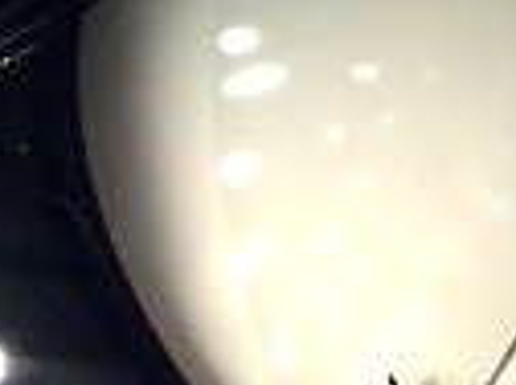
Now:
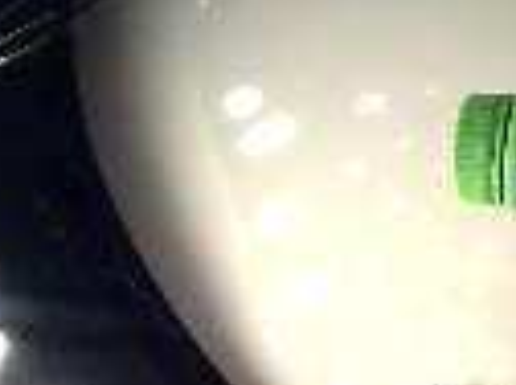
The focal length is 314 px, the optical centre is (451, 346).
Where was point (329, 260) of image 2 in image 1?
[304, 224]
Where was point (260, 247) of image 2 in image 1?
[228, 197]
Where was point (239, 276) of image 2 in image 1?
[196, 224]
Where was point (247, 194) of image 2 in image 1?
[229, 136]
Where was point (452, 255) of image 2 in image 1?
[440, 246]
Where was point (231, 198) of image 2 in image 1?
[209, 137]
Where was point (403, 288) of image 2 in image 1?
[378, 269]
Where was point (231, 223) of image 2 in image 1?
[202, 164]
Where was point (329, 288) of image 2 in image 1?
[296, 254]
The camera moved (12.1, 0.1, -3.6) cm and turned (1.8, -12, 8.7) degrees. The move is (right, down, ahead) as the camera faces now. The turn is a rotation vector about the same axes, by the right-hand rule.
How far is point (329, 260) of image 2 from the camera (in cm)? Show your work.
Match in image 1: (304, 224)
Lens distortion: too large to triangulate
Estimated depth ≈ 121.3 cm
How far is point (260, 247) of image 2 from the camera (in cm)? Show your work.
Match in image 1: (228, 197)
Lens distortion: too large to triangulate
Estimated depth ≈ 130.4 cm
